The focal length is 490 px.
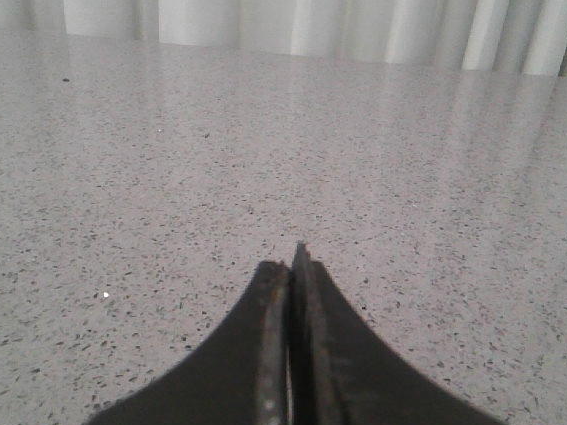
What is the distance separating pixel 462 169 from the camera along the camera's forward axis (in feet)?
1.193

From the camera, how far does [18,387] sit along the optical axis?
17.7 cm

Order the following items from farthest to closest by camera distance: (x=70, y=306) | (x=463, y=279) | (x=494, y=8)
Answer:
1. (x=494, y=8)
2. (x=463, y=279)
3. (x=70, y=306)

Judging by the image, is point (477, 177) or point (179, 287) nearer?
point (179, 287)

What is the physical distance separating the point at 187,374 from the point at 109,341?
0.459 ft

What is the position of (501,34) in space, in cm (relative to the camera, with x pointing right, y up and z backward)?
(29.8, 24.3, -65.7)

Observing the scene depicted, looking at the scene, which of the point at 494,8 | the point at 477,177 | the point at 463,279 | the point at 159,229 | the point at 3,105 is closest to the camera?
the point at 463,279

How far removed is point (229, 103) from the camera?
464 mm

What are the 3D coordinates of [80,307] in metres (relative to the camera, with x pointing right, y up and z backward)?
(-0.085, -0.040, -0.212)

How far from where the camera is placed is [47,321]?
20.4 cm

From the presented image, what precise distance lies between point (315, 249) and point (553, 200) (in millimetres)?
181

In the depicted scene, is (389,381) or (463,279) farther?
(463,279)

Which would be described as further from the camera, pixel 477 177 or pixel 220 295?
pixel 477 177

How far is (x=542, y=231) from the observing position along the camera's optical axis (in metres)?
0.293

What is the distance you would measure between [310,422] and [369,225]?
0.211 m

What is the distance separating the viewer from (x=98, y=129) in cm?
38.4

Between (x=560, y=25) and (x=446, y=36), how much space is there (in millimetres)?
145

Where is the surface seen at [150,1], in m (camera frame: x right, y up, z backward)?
(-0.182, 0.289, -0.665)

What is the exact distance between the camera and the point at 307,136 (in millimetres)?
402

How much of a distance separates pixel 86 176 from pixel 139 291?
12.4 cm

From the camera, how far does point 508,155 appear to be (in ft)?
1.294

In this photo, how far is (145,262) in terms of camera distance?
24.1cm

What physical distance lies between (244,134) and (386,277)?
0.653ft
